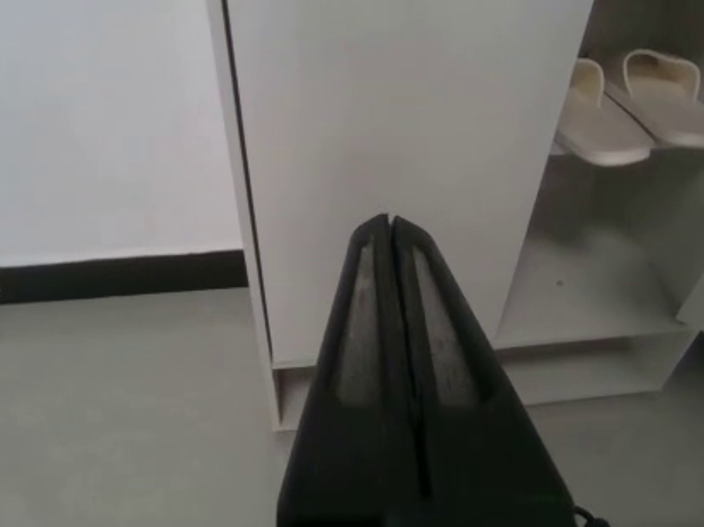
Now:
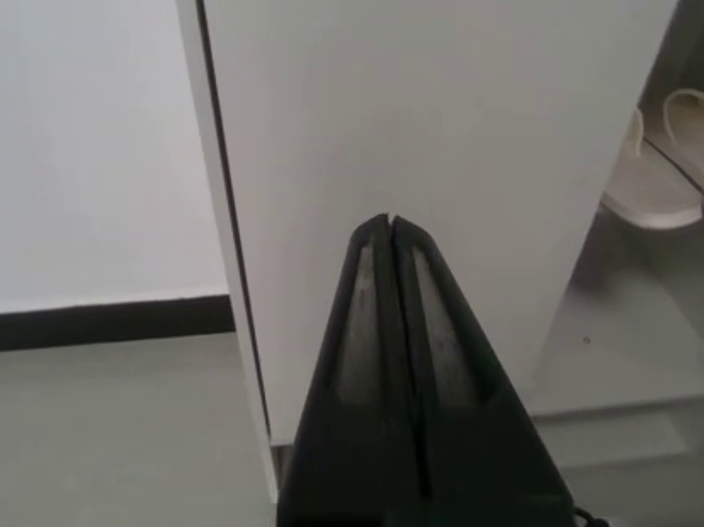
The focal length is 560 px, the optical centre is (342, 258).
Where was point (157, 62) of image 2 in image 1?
[172, 26]
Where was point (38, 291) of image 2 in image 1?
[59, 244]
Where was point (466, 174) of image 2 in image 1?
[438, 102]
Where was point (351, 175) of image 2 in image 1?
[342, 101]
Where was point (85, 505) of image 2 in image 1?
[105, 433]
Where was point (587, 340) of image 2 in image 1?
[560, 284]
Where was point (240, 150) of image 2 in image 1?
[251, 76]
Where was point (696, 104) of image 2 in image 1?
[655, 65]
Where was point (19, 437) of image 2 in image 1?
[43, 376]
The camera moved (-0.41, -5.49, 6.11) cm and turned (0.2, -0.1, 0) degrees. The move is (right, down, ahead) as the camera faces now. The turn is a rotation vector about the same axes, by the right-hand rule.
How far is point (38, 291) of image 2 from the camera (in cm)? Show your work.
Match in image 1: (59, 244)
Lens distortion: small
With the camera's turn undone = (59, 244) rotated by (-0.2, 0.1, 0) degrees = (60, 246)
Parallax in y = 246 − 291 = -45 px
Pixels from centre = 246 − 258 = -12 px
Depth = (focal length × move down − pixels from centre × move ahead) ÷ parallax = (560 × (-5.49) − (-12) × 6.11) ÷ (-45) = (-3074.4 − (-73.32)) ÷ (-45) = -3001.08 ÷ (-45) = 66.7 cm
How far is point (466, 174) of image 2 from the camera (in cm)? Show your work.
Match in image 1: (438, 102)
Lens distortion: small
With the camera's turn undone = (438, 102) rotated by (-0.2, 0.1, 0) degrees = (439, 104)
Parallax in y = 104 − 174 = -70 px
Pixels from centre = 104 − 258 = -154 px
Depth = (focal length × move down − pixels from centre × move ahead) ÷ parallax = (560 × (-5.49) − (-154) × 6.11) ÷ (-70) = (-3074.4 − (-940.94)) ÷ (-70) = -2133.46 ÷ (-70) = 30.5 cm
